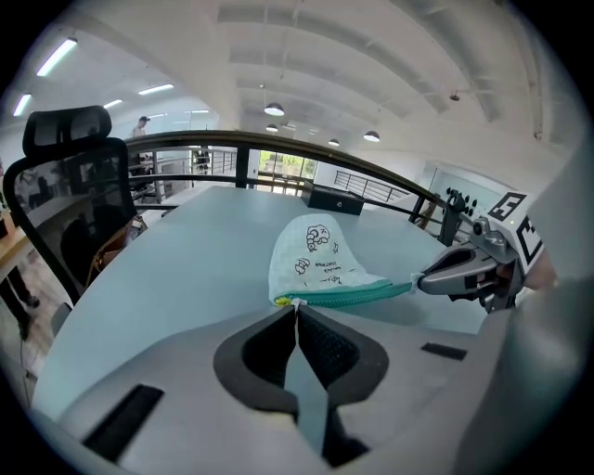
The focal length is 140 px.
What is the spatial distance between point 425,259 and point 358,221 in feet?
0.92

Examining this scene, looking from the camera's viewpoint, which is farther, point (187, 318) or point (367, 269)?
point (367, 269)

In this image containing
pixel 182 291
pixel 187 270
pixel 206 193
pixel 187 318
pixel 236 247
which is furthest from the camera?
pixel 206 193

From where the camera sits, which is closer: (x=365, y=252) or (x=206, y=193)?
(x=365, y=252)

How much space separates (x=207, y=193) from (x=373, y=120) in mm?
6694

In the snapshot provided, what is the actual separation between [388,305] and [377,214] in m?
0.65

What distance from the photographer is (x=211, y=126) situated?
356.6 centimetres

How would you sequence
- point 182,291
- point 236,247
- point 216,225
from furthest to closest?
point 216,225, point 236,247, point 182,291

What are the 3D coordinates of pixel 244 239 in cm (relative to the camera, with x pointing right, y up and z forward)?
(-10.3, -0.3, 27.4)

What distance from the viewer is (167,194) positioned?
7.597 feet

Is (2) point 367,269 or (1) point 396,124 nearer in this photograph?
(2) point 367,269

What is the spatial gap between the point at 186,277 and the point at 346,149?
24.698ft

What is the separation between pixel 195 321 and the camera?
0.12 m

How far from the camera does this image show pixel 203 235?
10.08 inches

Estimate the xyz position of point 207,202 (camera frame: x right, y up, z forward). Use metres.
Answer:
(-0.281, 0.113, 0.398)

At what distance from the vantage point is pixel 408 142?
367.4cm

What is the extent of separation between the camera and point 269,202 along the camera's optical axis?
0.50m

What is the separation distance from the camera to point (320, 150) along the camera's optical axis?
64.9 cm

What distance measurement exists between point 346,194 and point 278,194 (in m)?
0.30

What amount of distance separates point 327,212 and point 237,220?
1.093 ft

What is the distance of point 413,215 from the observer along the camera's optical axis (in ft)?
3.52

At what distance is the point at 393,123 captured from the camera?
377.8cm

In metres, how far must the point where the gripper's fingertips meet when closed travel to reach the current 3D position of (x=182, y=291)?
0.16

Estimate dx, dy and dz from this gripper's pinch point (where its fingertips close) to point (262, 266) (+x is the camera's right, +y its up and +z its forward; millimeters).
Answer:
(-62, 7, 111)

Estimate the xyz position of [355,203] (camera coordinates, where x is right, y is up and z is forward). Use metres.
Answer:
(0.256, 0.148, 0.566)

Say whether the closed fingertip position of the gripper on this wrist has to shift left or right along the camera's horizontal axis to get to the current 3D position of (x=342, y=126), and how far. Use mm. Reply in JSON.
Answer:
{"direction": "right", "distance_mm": 1883}

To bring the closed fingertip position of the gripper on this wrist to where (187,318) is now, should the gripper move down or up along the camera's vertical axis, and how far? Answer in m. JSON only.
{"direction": "down", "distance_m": 0.037}
